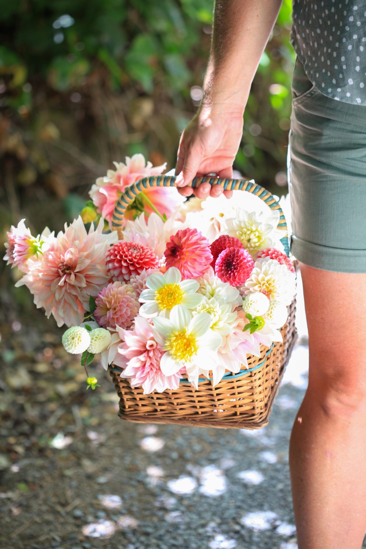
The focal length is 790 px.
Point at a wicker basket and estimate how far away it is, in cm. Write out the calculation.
Position in the image: (233, 389)
Opposite edges: (209, 178), (211, 426)
Size in the image = √((211 - 209)² + (426 - 178)²) = 248 px
Physical size ≈ 34.8 cm
Distance = focal length · physical size / size in the image = 790 · 34.8 / 248 = 110.9 cm
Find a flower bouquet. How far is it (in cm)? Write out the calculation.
Position in the image: (170, 295)
Opposite edges: (21, 221), (280, 372)
Size in the image = √((280 - 21)² + (372 - 221)²) = 300 px
Physical size ≈ 41.6 cm
Distance = focal length · physical size / size in the image = 790 · 41.6 / 300 = 109.5 cm
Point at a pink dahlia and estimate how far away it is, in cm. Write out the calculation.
Position in the image: (70, 271)
Opposite edges: (47, 315), (101, 220)
Size in the image = √((101 - 47)² + (315 - 220)²) = 109 px
Physical size ≈ 15.7 cm
Distance = focal length · physical size / size in the image = 790 · 15.7 / 109 = 113.8 cm
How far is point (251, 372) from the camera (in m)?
1.07
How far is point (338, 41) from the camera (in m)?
1.02
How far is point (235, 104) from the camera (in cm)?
116.3
